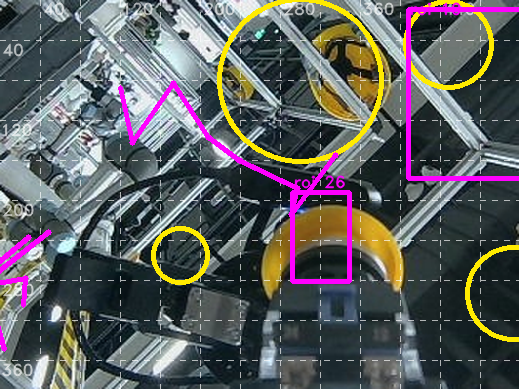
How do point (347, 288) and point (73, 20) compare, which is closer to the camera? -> point (347, 288)
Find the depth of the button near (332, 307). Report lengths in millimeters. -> 156
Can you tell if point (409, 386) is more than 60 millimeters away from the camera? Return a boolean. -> true
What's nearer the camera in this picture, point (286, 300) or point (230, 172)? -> point (286, 300)
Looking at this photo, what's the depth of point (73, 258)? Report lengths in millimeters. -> 322
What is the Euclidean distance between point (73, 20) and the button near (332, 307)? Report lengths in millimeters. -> 1964
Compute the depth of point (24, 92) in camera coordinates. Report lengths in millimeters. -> 1985
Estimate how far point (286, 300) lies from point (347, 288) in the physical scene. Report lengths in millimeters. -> 14
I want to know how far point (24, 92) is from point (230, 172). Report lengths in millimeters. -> 1696
